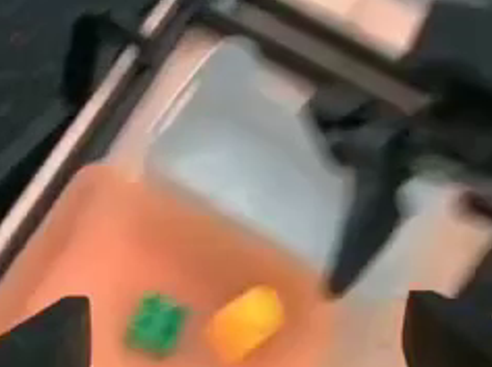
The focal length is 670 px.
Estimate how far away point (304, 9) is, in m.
0.64
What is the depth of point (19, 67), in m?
0.89
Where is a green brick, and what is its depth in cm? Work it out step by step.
Location: (154, 322)
Edges: (143, 352), (168, 297)
Size in the image = √((168 - 143)² + (352 - 297)²) = 60 px
Real size ≈ 3.9 cm
Depth = focal length · real size / size in the image = 670 · 3.9 / 60 = 43.5 cm
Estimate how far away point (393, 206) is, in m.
0.33
